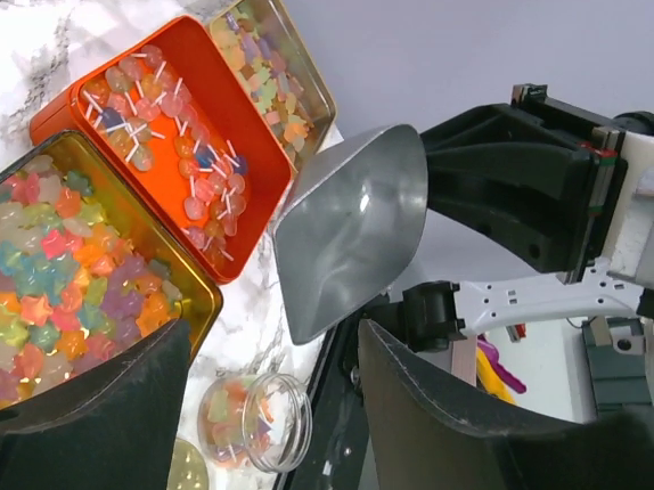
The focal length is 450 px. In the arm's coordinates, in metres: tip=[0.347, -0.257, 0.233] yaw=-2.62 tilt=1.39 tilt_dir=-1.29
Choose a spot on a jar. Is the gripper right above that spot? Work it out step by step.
Jar: at (255, 417)
Spot straight below the gripper: (11, 384)
Error right in the image ≈ 0.191 m
Error up in the image ≈ -0.007 m
Image right, in the arm's axes = (cos(yaw), sin(yaw)) = (cos(-2.62), sin(-2.62)) = (-0.867, -0.498)
Image up, in the arm's axes = (-sin(yaw), cos(yaw)) = (0.498, -0.867)
Move = error right * image right + error up * image up = 0.191 * (-0.867, -0.498) + (-0.007) * (0.498, -0.867) = (-0.169, -0.089) m
New position = tip + move = (0.347, -0.257) + (-0.169, -0.089) = (0.178, -0.346) m
Distance to move = sqrt((-0.169)^2 + (-0.089)^2) = 0.191 m
Lined up (within 0.02 m)? 0.191 >= 0.02, so no
